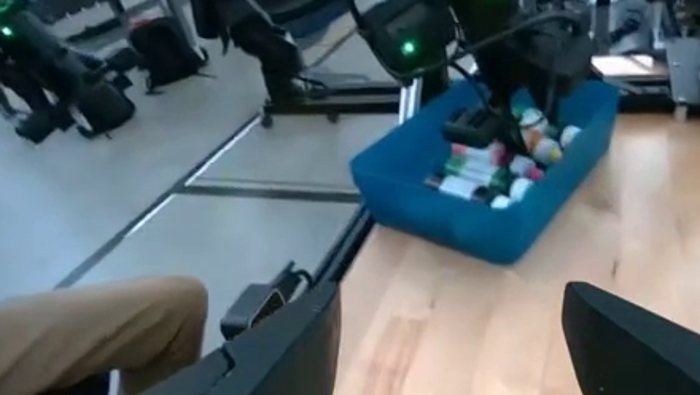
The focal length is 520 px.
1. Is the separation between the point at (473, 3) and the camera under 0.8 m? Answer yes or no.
yes
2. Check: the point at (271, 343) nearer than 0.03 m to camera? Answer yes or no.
no
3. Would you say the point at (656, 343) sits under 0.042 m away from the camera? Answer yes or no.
no
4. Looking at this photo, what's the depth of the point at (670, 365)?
about 0.065 m
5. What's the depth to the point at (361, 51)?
about 3.460 m
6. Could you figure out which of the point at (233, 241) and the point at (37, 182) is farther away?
the point at (37, 182)
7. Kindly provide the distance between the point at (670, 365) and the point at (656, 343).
about 0.006 m
